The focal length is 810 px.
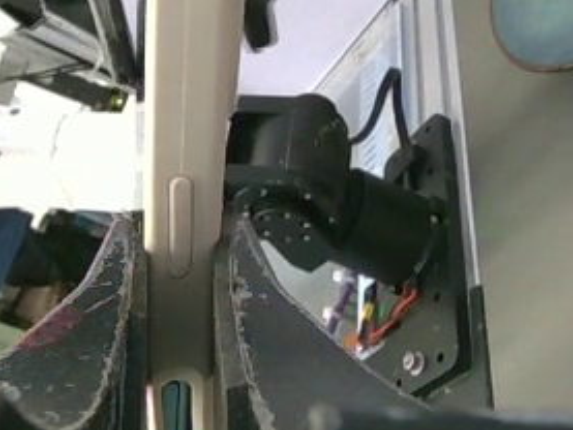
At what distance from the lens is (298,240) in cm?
49.5

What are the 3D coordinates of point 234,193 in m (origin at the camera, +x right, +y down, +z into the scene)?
(-0.030, -0.013, 0.470)

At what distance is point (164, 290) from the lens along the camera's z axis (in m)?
0.106

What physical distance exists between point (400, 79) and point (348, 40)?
157mm

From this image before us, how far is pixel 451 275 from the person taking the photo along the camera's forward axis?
19.61 inches

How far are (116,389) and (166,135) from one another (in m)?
0.045

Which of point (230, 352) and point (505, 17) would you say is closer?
point (230, 352)

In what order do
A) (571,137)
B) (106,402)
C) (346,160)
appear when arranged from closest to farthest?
(106,402) → (571,137) → (346,160)

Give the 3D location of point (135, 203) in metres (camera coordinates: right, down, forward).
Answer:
(-0.091, -0.007, 0.485)

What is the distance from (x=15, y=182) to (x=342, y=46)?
428 mm

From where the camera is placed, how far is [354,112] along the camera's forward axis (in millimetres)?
747

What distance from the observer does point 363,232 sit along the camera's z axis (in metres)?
0.505

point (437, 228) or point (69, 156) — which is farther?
point (437, 228)

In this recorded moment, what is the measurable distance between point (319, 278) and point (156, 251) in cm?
56.5

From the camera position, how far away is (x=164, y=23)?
104 mm

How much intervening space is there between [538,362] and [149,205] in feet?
1.125

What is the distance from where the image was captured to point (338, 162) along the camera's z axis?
19.28 inches

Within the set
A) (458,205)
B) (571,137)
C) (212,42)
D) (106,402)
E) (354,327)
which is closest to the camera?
(106,402)

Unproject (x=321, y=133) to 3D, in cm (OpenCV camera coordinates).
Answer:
(2.0, -4.9, 48.7)

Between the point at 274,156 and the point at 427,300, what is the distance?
13.2 cm

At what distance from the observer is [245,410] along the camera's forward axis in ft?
0.232

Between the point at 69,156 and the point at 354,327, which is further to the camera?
the point at 354,327

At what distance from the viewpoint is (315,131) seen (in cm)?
48.6
